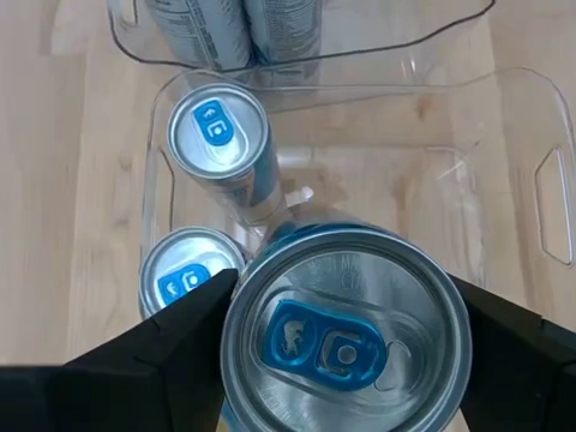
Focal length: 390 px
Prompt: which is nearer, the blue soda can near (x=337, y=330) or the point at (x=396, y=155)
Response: the blue soda can near (x=337, y=330)

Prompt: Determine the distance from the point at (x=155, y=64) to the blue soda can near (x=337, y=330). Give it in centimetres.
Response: about 36.1 cm

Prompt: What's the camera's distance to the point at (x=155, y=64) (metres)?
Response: about 0.368 m

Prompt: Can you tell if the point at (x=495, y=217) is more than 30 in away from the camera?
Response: no

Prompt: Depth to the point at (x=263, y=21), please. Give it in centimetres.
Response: about 26.1 cm

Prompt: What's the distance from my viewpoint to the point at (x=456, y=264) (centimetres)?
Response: about 31.8 cm

